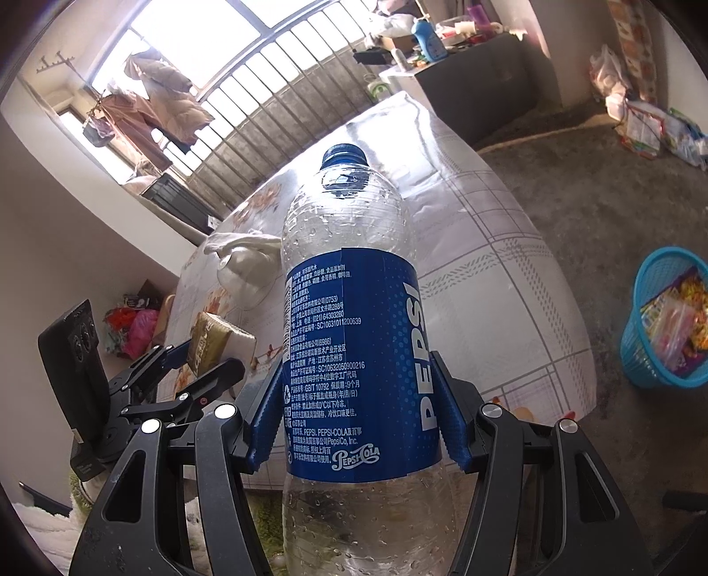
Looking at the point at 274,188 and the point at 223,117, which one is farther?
the point at 223,117

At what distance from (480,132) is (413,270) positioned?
115.6 centimetres

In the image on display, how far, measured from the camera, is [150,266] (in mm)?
1063

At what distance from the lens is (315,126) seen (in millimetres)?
1997

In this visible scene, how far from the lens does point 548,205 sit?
0.65m

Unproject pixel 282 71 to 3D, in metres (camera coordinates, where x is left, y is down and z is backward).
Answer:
(0.634, -1.752, -1.559)

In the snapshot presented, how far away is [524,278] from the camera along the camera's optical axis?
0.16m

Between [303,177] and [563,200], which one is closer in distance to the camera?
[303,177]

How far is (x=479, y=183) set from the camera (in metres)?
0.22

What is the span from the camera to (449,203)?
8.70 inches

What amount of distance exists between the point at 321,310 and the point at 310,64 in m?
2.36

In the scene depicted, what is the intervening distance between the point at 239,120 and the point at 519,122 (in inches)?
82.24

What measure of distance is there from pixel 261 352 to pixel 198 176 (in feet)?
8.56

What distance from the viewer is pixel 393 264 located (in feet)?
0.33

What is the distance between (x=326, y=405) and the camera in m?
0.08

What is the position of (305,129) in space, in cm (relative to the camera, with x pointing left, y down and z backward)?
(49.2, -139.9, -200.1)

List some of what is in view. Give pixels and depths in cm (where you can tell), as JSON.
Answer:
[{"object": "empty Pepsi bottle", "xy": [354, 346], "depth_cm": 8.6}, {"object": "blue basket", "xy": [664, 319]}]
